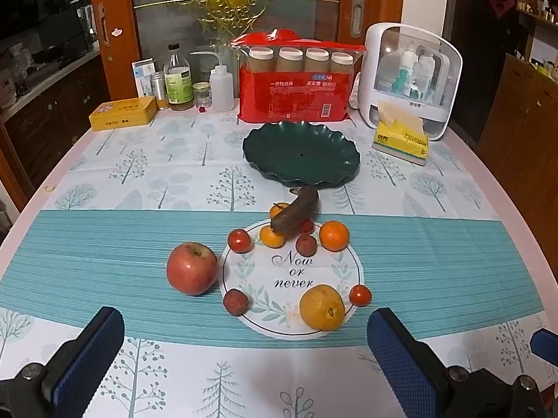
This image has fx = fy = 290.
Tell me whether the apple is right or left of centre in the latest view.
left
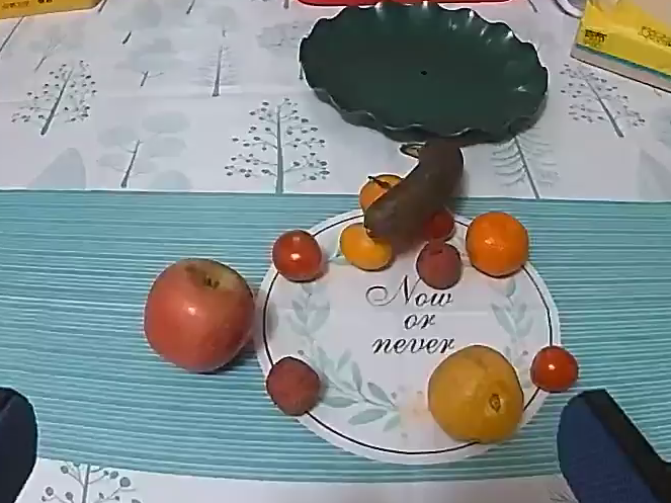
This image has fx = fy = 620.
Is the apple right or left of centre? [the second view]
left
